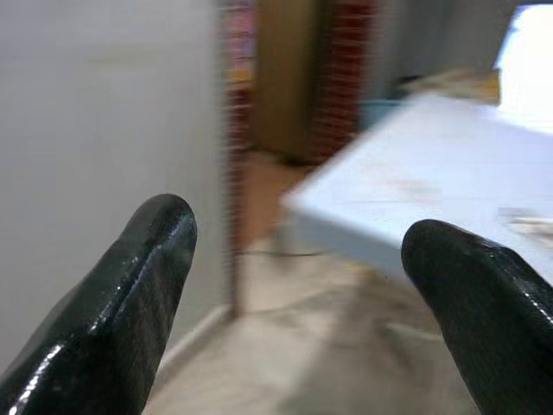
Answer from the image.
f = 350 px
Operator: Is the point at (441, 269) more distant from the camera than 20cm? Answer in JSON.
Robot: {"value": false}
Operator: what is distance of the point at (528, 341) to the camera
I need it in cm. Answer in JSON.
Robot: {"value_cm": 6.1}
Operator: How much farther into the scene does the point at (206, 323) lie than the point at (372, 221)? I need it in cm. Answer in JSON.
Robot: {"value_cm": 55.3}
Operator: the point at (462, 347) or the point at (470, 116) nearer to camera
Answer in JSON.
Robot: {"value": "point at (462, 347)"}
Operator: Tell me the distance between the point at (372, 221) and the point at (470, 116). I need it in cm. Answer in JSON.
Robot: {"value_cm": 63.1}
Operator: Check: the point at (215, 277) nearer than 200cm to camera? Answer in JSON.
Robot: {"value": true}
